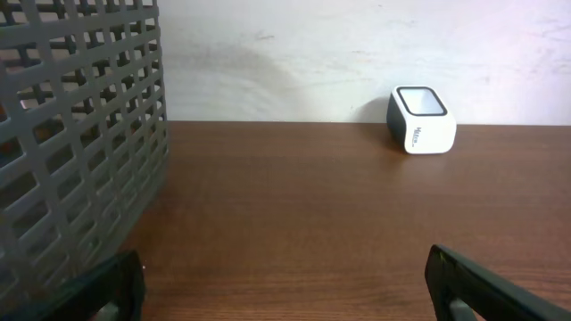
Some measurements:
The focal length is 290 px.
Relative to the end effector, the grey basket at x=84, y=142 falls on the left.
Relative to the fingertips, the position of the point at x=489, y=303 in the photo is lower.
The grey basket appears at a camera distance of 23.0 centimetres.
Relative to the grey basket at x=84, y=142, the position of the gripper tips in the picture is lower.
